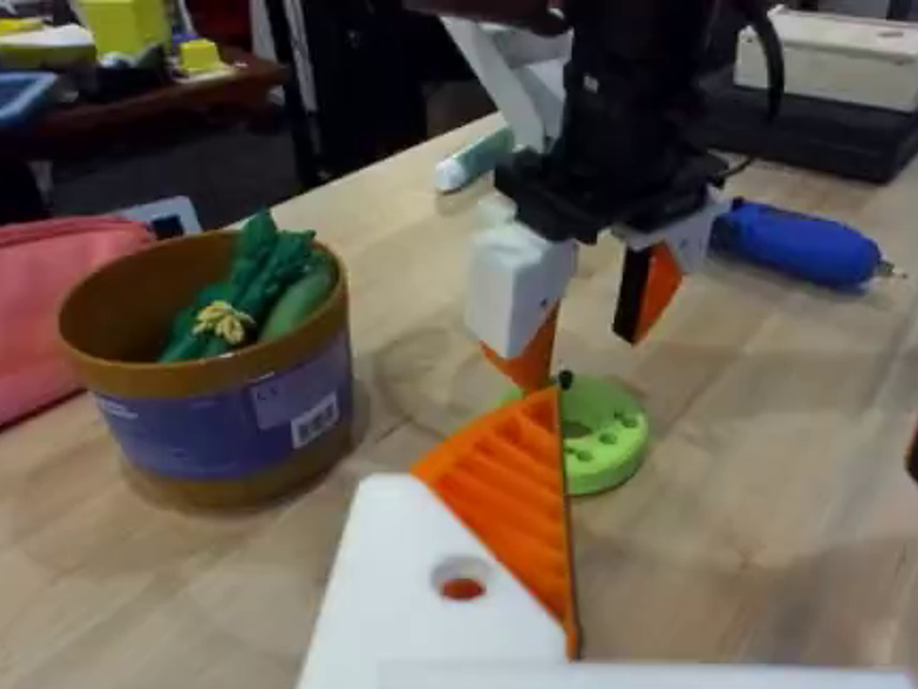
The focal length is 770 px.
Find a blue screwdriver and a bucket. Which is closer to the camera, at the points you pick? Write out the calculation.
Blue screwdriver: pixel (806, 245), depth: about 57.4 cm
Bucket: pixel (230, 424), depth: about 36.0 cm
Depths: 36.0 < 57.4
Closer: bucket
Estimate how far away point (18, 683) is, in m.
0.322
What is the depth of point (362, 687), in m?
0.130
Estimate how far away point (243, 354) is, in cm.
34.2
